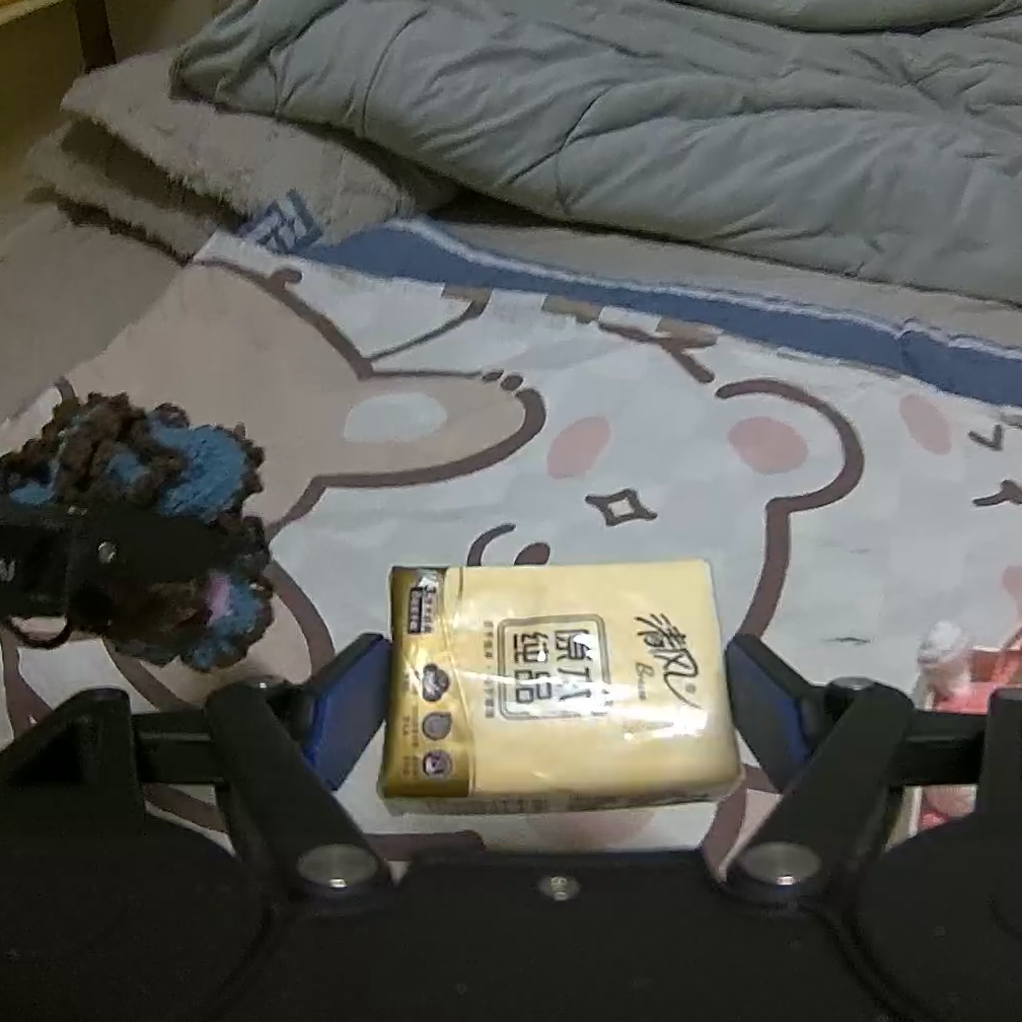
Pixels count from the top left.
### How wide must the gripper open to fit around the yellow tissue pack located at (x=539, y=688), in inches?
2.3 inches.

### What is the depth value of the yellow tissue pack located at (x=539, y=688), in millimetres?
128 millimetres.

